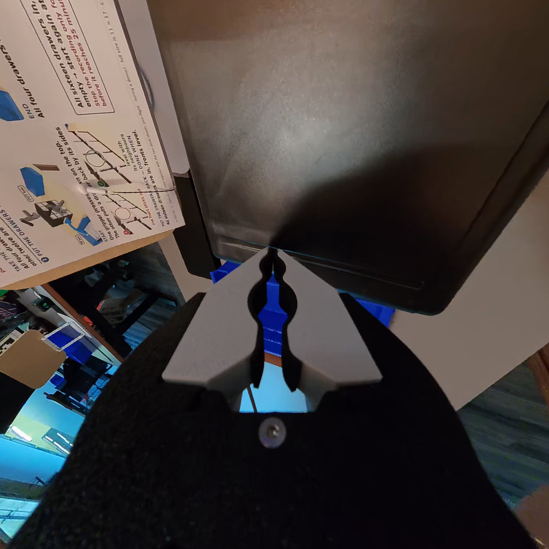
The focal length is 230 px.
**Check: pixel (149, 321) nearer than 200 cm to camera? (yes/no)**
no

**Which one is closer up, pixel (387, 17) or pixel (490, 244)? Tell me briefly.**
Pixel (387, 17).

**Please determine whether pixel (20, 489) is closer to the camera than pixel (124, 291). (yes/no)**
no

